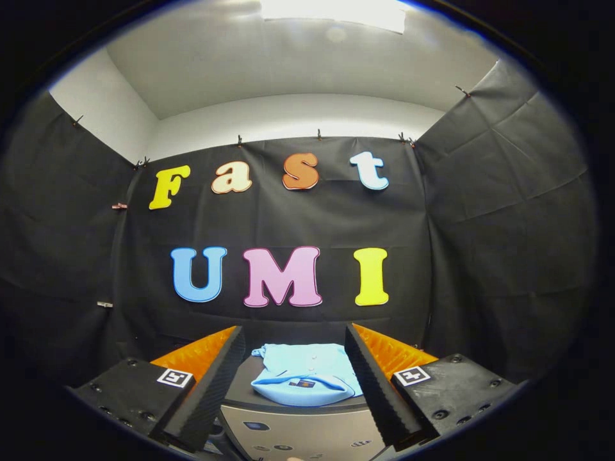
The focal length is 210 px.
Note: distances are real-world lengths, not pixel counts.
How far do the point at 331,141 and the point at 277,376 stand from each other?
51.43 inches

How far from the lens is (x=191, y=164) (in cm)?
113.9

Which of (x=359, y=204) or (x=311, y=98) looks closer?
(x=359, y=204)

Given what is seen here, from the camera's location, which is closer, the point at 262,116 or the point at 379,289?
the point at 379,289

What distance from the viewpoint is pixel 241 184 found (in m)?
1.080

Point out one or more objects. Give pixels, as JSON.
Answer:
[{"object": "black cloth booth wall", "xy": [73, 256]}, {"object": "bright light panel", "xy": [333, 13]}, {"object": "washing machine", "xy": [298, 429]}]

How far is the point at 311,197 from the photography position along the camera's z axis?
3.437 ft

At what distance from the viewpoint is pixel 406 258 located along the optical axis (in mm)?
924

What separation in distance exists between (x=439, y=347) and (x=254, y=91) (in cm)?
271.6

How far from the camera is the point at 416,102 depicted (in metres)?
1.788

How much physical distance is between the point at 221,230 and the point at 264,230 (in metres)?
0.219

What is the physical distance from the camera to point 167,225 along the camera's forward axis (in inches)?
38.88

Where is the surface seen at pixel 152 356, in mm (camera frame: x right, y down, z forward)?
(-846, 786, 697)

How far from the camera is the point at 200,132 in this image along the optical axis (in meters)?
1.493

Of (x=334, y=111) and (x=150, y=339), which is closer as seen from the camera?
(x=150, y=339)

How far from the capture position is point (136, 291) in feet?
2.732

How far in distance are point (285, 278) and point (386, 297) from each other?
18.61 inches

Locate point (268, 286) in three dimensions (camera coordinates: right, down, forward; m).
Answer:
(-0.175, 0.287, 0.896)
